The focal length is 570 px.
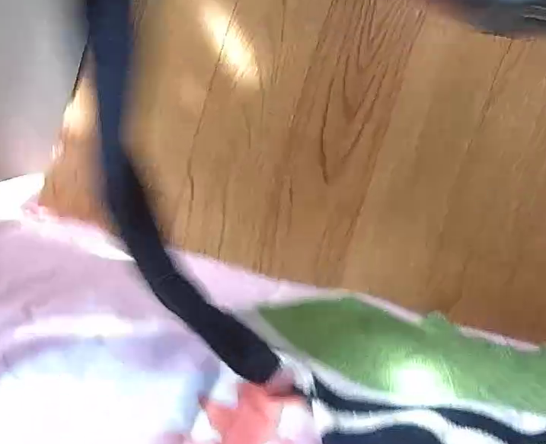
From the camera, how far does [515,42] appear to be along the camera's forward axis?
500mm

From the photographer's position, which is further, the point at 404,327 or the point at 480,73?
the point at 480,73

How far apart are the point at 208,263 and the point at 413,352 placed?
0.225 metres

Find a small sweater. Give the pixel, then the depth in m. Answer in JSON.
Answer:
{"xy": [465, 442], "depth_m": 0.266}

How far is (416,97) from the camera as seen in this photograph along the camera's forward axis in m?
0.518

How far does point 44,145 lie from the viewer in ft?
1.787

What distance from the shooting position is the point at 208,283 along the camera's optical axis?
1.508 feet

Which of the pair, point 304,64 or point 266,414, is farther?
point 304,64

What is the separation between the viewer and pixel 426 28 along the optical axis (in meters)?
0.506

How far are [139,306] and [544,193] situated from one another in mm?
400

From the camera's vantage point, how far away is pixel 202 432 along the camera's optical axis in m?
0.240

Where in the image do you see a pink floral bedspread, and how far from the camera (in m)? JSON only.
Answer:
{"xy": [7, 359], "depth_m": 0.256}

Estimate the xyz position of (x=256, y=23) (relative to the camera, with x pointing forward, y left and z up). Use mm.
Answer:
(518, 23, 189)

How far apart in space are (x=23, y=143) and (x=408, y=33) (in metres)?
0.394

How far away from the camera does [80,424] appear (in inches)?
8.76

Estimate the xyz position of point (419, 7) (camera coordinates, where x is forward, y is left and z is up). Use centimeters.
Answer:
(50.2, -12.8, 21.0)

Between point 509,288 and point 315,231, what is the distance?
20.6cm

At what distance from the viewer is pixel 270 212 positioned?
54.5 centimetres

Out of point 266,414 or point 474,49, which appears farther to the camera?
point 474,49

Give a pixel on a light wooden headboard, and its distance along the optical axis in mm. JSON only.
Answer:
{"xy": [389, 114], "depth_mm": 524}
